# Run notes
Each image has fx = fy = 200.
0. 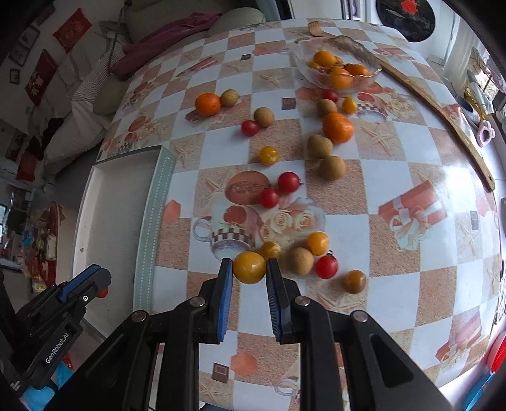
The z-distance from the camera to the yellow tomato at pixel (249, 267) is 11.4 centimetres.
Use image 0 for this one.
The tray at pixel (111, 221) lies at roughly 26.8 centimetres from the camera.
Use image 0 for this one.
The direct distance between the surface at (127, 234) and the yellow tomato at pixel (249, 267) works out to 22.4 centimetres.
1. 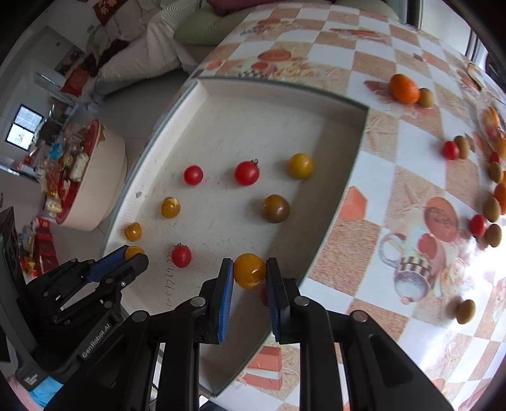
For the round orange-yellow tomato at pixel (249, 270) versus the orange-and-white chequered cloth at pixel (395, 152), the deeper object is the orange-and-white chequered cloth.
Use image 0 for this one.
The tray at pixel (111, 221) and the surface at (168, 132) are 17.7 centimetres apart.
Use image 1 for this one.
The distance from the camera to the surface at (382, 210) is 13.9 centimetres.
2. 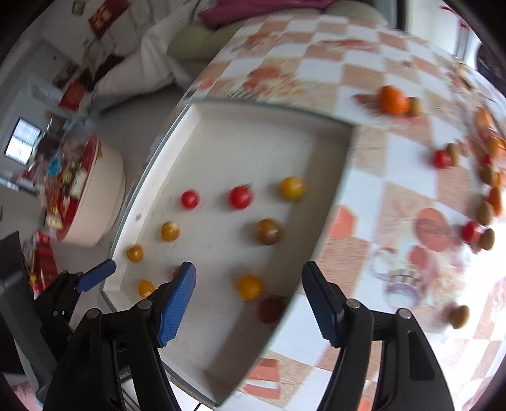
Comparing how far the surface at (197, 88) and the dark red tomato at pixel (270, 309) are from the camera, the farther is the surface at (197, 88).
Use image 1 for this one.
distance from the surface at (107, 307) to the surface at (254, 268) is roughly 10.6 centimetres
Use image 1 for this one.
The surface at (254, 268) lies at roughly 11.5 centimetres from the camera.
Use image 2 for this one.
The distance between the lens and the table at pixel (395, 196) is 14.5 centimetres.
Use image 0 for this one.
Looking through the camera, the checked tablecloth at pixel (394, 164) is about 17.2 centimetres away.
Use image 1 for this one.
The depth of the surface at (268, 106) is 19.3 centimetres.
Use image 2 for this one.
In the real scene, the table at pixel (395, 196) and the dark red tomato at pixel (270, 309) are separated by 15.3 centimetres, point to point.
